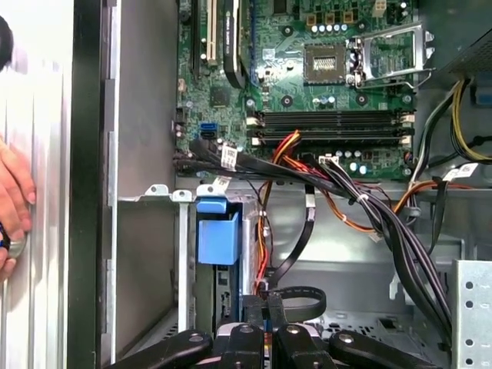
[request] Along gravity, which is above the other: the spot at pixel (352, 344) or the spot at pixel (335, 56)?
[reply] spot at pixel (352, 344)
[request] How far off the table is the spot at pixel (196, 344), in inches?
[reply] 9
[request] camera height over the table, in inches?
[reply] 13
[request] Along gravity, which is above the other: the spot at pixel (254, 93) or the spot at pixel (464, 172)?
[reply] spot at pixel (464, 172)
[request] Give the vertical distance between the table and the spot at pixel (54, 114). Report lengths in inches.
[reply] 0
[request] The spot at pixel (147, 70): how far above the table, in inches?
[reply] 3
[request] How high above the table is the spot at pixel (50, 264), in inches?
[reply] 0
